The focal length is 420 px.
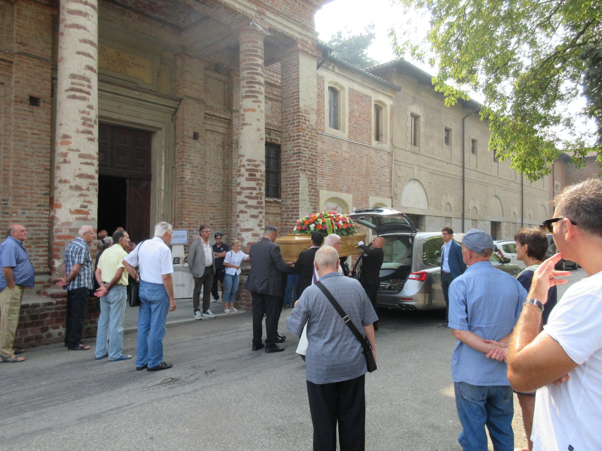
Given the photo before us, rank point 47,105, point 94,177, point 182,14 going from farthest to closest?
point 182,14
point 47,105
point 94,177

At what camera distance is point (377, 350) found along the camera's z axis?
6.23m

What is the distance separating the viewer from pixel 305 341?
3.77m

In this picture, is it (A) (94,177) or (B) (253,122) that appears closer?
(A) (94,177)

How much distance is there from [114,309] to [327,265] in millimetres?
4124

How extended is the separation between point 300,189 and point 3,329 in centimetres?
781

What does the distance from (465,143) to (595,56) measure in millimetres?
14389

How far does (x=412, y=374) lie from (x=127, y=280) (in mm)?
4231

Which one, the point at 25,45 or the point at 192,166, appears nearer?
the point at 25,45

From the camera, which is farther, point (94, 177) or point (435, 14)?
point (435, 14)

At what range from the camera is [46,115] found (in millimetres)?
8938

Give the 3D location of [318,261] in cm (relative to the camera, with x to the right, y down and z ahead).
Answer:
(13, 28, 326)

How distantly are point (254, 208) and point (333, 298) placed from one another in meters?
7.47

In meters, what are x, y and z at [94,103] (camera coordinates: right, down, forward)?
(-3.66, -2.16, 7.45)

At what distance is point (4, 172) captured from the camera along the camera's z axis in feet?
27.7

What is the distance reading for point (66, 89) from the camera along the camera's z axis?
7.22 metres

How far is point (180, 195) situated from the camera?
11.5 m

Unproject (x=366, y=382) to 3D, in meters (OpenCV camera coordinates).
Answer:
(0.76, 1.82, 4.88)

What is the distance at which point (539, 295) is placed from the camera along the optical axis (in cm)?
182

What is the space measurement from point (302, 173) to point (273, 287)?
6110 millimetres

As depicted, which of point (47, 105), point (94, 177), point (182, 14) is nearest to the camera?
point (94, 177)

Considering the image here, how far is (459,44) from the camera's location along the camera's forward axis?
11.2 meters

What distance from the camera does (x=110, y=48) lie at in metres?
10.4
